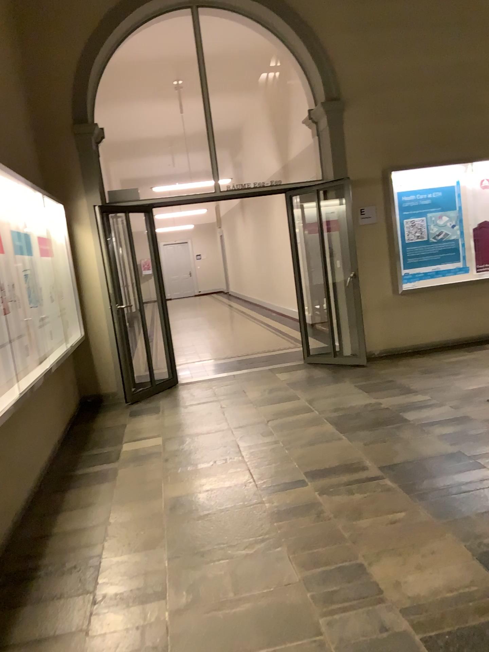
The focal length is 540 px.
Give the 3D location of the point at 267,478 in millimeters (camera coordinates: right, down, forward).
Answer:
(153, 1014, 3426)

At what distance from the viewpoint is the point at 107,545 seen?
9.36 feet

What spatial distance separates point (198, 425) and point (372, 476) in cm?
181

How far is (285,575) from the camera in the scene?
2.40 metres

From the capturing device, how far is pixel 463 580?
2219mm

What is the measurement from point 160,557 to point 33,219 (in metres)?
2.80

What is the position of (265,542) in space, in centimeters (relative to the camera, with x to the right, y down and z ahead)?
(11, 111, 269)

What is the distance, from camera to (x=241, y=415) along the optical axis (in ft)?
15.7

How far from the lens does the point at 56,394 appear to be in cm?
448

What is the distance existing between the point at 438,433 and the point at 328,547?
63.2 inches

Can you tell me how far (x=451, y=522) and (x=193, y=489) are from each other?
1.53 meters

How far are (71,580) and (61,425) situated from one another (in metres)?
2.29

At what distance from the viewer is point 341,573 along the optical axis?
2363 mm

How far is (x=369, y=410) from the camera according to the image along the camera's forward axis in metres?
4.52

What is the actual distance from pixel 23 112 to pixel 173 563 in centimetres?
394

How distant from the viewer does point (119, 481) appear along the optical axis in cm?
367

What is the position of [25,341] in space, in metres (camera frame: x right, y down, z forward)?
(-1.51, 0.16, 3.75)

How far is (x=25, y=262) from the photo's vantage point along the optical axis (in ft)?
12.9
